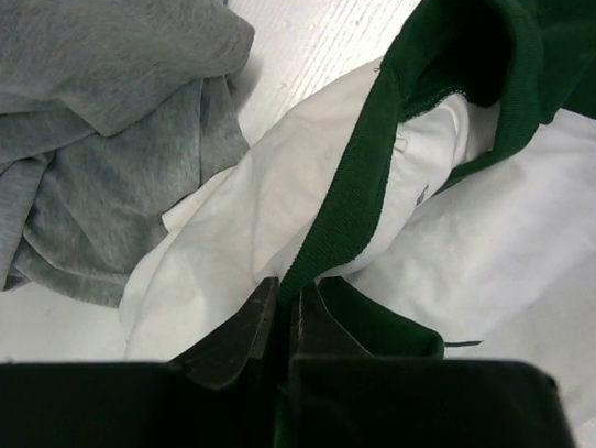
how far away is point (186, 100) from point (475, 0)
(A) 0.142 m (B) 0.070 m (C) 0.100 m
A

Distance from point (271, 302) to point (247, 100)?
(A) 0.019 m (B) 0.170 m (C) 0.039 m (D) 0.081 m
B

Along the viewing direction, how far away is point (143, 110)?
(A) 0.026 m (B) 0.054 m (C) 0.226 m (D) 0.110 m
C

